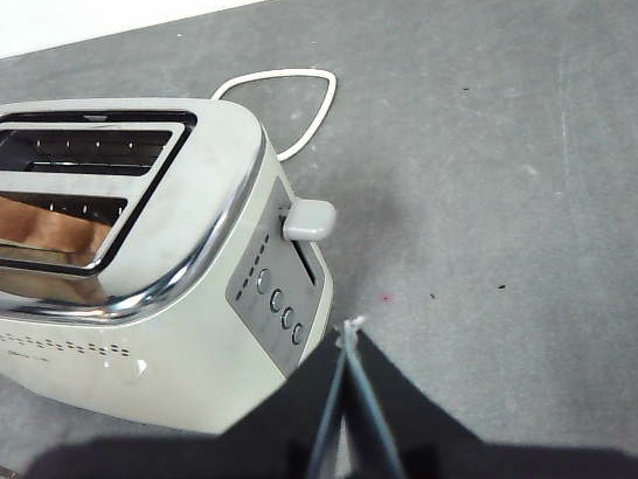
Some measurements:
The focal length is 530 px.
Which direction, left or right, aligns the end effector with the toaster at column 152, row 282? left
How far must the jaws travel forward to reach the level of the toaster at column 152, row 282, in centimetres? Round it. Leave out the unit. 10
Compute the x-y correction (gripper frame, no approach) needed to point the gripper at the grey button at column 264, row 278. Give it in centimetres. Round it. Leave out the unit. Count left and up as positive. [5, -6]
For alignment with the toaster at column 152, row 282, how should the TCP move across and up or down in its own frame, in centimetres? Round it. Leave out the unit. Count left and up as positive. [9, -3]
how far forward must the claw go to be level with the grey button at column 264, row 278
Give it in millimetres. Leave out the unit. 150
